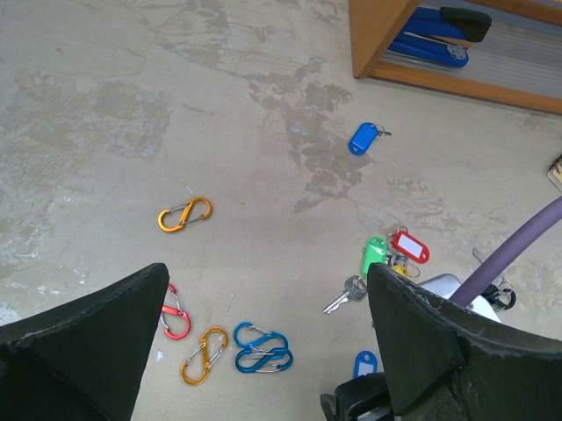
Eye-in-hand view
Suppose the gripper grabbed at its current spot and missed the silver key at [356, 288]; from the camera's view, was the miss to the left or right of the silver key at [356, 288]?
Answer:
left
If the wrist turned the camera away from the red tag at [405, 243], would it be turning left or right?
Answer:
left
With 12 o'clock as straight ahead, which is closer to the direction of the red tag at [405, 243] for a viewer in front of the camera looking back at it: 3 o'clock or 9 o'clock?
Answer:
9 o'clock
